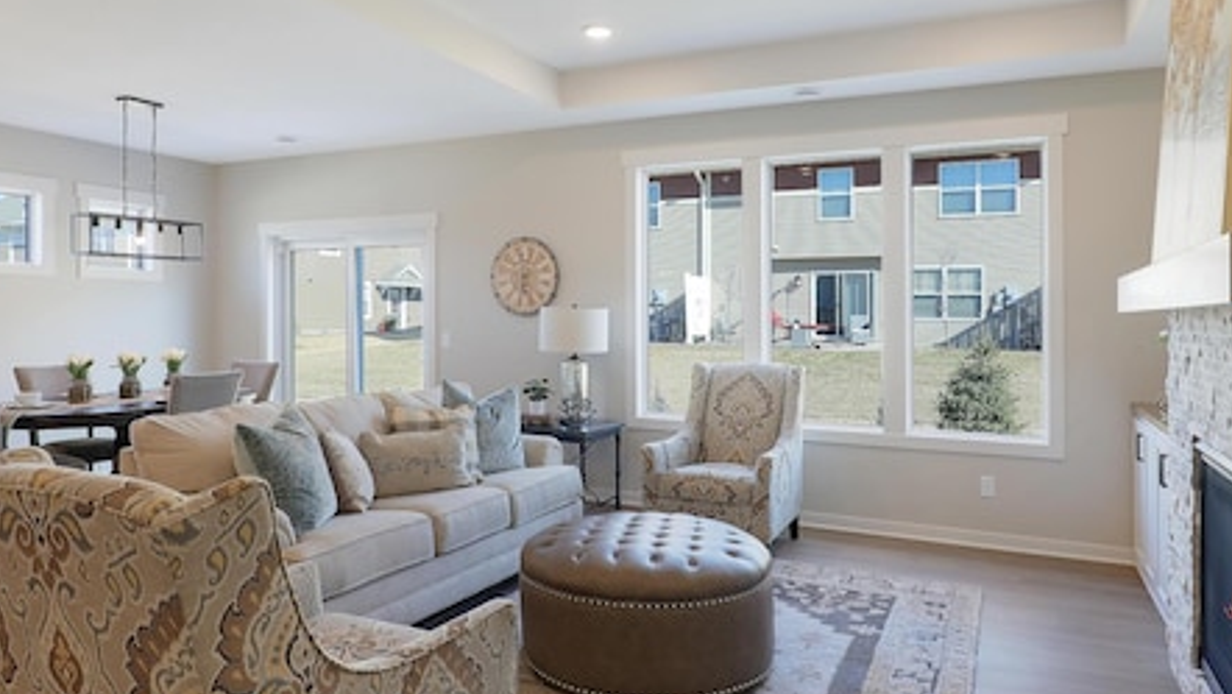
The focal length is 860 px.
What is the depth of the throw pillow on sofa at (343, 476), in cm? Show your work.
Endpoints: (335, 429), (358, 513)
Physical size: about 36.6 cm
Size in pixels = sqrt((358 - 335)^2 + (513 - 429)^2) = 87 px
Distance from the camera = focal length * physical size / size in pixels = 860 * 36.6 / 87 = 361.8 cm
